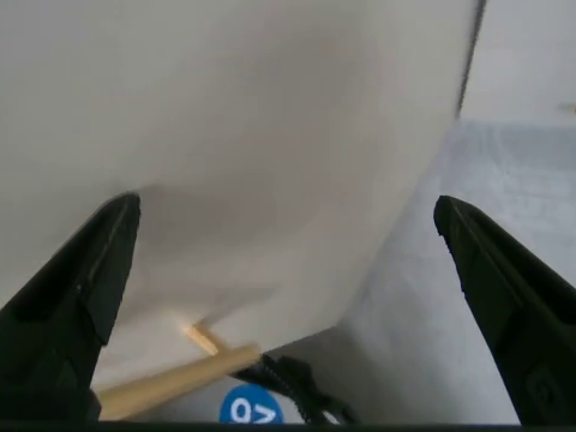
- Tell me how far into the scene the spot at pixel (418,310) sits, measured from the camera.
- Roughly 29.8 in.
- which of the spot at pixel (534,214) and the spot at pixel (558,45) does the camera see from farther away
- The spot at pixel (534,214).
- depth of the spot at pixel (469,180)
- Roughly 30.2 in.
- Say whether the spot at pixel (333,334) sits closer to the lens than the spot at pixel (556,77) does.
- No.
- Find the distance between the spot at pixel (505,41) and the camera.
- Roughly 17.0 in.
